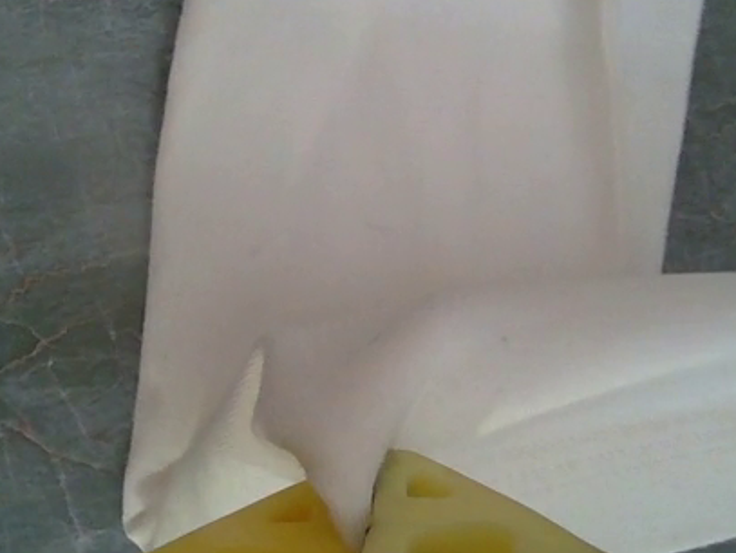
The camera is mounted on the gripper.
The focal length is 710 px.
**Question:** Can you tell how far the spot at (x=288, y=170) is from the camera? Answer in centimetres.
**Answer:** Its depth is about 19.6 cm.

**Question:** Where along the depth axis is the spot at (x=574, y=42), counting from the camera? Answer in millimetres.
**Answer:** Maybe 232 mm.

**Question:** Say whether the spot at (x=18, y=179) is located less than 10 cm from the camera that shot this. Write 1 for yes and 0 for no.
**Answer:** 0

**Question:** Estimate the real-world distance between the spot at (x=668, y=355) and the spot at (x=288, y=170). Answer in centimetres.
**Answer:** Looks like 11.1 cm.

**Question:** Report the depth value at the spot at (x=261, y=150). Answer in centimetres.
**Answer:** That's 19.3 cm.

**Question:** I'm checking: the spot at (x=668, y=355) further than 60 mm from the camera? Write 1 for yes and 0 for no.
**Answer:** 1

